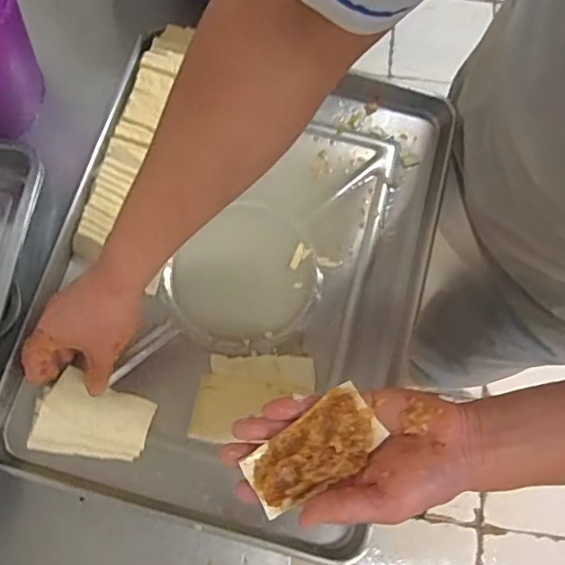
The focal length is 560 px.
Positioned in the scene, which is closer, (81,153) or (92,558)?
(92,558)

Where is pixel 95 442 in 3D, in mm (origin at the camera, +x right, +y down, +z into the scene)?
(-196, 168, 566)

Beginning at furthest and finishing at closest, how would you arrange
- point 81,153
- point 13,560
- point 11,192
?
point 81,153 > point 11,192 > point 13,560

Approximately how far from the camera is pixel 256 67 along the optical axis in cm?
39.0

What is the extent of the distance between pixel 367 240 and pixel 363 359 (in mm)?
146

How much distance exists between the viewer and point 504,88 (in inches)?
22.74

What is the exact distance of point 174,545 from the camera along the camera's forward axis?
57.4 centimetres

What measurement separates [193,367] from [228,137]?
0.307 meters

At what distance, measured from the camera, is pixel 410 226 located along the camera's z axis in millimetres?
707

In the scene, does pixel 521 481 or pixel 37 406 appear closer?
pixel 521 481

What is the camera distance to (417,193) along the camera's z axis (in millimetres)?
711

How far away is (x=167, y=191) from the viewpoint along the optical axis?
0.437m

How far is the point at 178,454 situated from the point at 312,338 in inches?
8.01

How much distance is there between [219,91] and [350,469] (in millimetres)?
293

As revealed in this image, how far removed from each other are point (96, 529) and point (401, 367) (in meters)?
0.397

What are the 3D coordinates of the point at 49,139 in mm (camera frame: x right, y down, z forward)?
(-296, -180, 705)

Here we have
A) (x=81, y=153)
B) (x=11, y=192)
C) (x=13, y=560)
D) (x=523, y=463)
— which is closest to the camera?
(x=523, y=463)

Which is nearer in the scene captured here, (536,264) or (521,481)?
(521,481)

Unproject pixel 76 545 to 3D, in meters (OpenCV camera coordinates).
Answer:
(-0.221, 0.281, 0.567)

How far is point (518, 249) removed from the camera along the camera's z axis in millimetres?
655

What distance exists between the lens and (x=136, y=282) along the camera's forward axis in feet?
1.571

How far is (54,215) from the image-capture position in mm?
711

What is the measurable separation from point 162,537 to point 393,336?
1.164 feet
